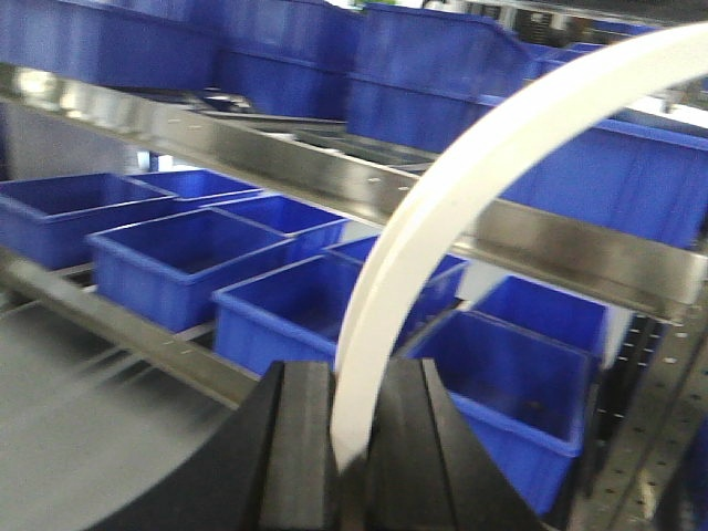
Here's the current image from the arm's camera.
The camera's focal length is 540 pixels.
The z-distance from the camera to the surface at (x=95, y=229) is five feet.
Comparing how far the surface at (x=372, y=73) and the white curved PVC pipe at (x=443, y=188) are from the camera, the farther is the surface at (x=372, y=73).
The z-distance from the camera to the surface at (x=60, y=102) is four feet.
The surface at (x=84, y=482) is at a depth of four feet.
